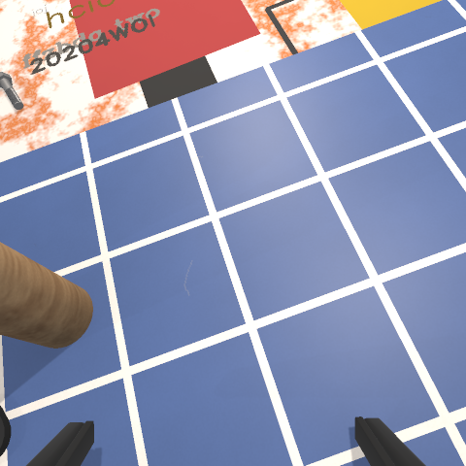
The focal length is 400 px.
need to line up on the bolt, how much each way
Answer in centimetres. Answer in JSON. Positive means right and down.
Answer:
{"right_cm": -12.0, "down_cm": -13.6}
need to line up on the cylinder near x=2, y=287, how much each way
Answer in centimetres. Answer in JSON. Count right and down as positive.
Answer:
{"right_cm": -6.4, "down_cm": -4.5}
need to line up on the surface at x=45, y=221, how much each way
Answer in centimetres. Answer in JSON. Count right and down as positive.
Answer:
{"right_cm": -8.4, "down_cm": -6.3}
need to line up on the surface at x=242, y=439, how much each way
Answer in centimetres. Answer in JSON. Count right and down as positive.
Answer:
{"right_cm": 0.5, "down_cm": 0.9}
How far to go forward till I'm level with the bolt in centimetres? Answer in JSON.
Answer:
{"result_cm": 10.7}
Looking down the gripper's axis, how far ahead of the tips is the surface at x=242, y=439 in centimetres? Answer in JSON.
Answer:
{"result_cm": 1.1}
